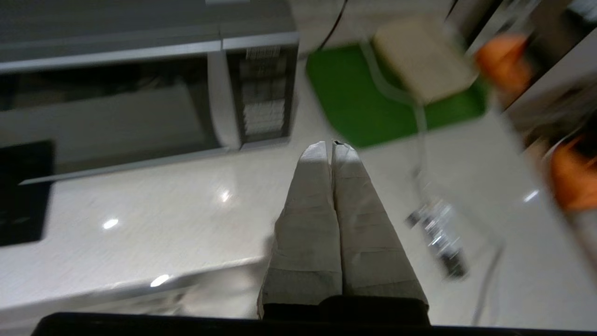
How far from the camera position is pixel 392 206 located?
0.591 meters
